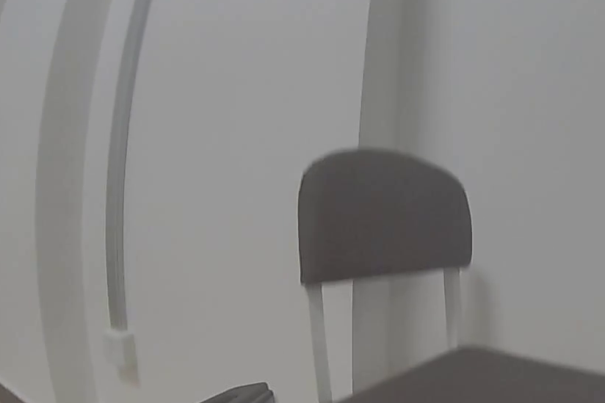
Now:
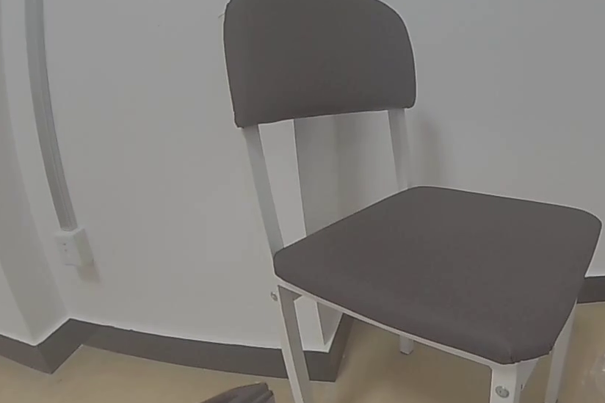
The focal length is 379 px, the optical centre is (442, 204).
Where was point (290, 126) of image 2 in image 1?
[349, 282]
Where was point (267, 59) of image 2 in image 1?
[336, 226]
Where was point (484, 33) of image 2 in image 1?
[538, 193]
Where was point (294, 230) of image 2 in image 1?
[342, 386]
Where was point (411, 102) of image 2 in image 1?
[466, 263]
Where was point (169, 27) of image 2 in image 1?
[245, 169]
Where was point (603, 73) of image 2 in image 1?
out of view
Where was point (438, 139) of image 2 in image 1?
[490, 291]
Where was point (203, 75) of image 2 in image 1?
[272, 219]
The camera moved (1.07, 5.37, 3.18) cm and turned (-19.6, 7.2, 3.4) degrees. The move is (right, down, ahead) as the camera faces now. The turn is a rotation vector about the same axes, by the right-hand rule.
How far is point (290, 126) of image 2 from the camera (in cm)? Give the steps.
In image 1: (349, 282)
Lens distortion: too large to triangulate
Estimated depth ~ 62.8 cm
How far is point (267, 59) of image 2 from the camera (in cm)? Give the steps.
In image 1: (336, 226)
Lens distortion: too large to triangulate
Estimated depth ~ 43.1 cm
